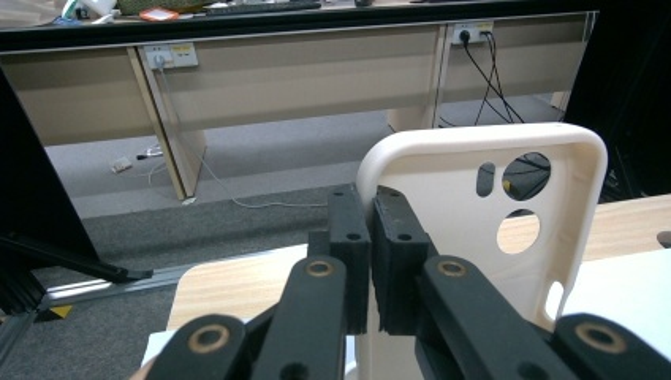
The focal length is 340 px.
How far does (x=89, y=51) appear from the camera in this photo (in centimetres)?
120.6

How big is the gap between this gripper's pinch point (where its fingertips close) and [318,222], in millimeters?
1347

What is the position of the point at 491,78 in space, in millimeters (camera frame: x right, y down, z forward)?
(727, -521, 1585)

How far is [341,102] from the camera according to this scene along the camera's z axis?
1537mm

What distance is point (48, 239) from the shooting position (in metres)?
1.02

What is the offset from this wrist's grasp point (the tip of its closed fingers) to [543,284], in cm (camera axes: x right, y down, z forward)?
(7.0, 2.8, 1.7)

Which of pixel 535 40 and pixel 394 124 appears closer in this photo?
pixel 535 40

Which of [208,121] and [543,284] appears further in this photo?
[208,121]

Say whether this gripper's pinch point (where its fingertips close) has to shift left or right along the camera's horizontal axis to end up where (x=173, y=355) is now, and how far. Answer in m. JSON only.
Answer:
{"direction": "left", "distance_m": 0.034}

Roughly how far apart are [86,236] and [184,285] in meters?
0.93

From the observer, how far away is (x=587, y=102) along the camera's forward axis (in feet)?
3.88

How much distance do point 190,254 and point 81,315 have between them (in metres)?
0.37

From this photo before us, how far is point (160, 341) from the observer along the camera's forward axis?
0.28 meters

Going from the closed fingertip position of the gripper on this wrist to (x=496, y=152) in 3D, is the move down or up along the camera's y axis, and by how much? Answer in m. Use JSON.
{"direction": "up", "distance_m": 0.019}

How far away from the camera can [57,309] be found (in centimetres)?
108.1

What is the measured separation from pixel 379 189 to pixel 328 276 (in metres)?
0.04

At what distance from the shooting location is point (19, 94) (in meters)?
1.22

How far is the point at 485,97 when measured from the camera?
1.65 m

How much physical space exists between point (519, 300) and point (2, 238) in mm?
1288

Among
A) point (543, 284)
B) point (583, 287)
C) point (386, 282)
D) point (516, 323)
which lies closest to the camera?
point (516, 323)

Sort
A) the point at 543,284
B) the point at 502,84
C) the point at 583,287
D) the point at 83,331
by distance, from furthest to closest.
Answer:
1. the point at 502,84
2. the point at 83,331
3. the point at 583,287
4. the point at 543,284

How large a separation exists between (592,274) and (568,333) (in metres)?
0.36

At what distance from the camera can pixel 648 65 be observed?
41.65 inches

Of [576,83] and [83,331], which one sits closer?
[83,331]

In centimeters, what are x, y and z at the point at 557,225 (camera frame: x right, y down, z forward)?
(7.5, 1.2, 11.5)

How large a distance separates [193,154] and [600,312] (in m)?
1.78

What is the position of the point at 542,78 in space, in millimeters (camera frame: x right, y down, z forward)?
(1003, -543, 1647)
